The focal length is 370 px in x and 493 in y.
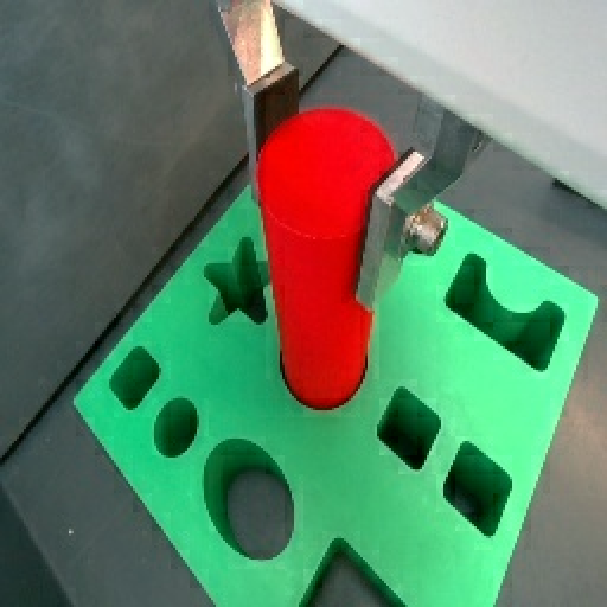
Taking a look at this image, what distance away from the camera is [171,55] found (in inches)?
12.57

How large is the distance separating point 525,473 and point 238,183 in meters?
0.284

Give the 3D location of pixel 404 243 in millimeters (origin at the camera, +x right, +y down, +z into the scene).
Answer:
(34, -15, 116)

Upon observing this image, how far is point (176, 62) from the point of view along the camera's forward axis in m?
0.321

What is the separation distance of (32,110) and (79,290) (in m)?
0.103

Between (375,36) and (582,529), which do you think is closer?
(375,36)

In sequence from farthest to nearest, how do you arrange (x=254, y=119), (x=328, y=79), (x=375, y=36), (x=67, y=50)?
(x=328, y=79), (x=67, y=50), (x=254, y=119), (x=375, y=36)

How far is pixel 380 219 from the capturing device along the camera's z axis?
0.112 meters

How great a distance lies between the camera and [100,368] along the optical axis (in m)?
0.233

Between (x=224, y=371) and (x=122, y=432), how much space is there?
64mm

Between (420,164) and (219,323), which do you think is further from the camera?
(219,323)

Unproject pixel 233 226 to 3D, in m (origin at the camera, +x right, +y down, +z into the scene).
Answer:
(-0.046, -0.043, 0.270)

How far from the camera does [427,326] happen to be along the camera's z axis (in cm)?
22.2

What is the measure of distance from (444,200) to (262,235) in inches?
6.45

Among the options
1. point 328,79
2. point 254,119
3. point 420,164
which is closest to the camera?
point 420,164

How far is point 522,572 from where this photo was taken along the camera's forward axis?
20.8cm

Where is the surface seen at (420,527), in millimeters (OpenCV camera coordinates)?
(60, 81, 179)

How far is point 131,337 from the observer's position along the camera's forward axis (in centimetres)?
24.0

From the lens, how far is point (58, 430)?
0.898 ft

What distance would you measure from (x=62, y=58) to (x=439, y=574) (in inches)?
13.95

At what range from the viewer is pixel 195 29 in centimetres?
33.0

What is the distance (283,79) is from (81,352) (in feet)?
0.791

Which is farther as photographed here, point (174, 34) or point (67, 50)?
point (174, 34)
